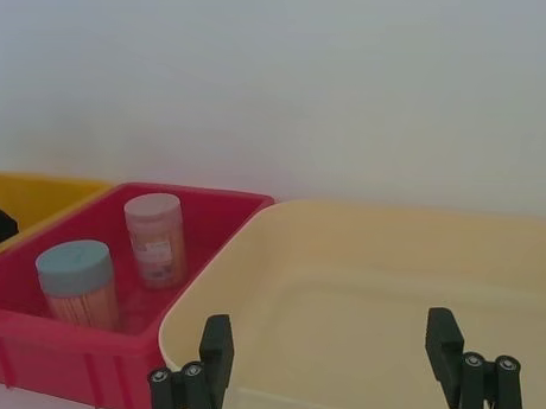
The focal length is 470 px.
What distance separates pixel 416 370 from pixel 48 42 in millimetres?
484

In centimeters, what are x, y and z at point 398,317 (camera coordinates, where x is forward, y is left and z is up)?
(40.2, -11.1, -10.0)

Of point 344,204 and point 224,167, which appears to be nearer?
point 344,204

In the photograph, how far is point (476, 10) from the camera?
1.200ft

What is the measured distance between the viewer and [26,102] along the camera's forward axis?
55.1cm

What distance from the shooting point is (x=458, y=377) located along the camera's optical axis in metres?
0.141

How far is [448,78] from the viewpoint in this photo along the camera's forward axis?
15.51 inches

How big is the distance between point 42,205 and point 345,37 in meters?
0.391

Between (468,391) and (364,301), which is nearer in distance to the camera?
(468,391)

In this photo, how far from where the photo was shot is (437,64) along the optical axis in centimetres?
39.3

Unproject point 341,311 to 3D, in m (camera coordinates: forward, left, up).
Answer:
(0.413, -0.061, -0.096)

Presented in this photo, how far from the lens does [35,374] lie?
0.330 metres

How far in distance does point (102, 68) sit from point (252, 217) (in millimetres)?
229

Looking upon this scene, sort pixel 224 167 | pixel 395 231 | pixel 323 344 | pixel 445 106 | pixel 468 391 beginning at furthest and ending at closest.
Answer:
pixel 224 167
pixel 395 231
pixel 445 106
pixel 323 344
pixel 468 391

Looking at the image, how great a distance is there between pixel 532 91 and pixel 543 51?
0.032 metres

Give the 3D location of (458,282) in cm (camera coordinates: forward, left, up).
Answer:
(42.9, -17.7, -7.5)

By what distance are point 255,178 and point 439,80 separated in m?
0.206

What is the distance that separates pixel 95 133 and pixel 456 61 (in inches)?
15.14

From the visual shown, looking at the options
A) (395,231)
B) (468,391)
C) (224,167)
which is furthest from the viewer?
(224,167)

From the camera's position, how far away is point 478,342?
1.194 ft

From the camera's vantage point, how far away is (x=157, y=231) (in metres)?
0.424

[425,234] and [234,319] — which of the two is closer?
[234,319]

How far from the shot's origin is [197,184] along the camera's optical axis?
1.704 feet
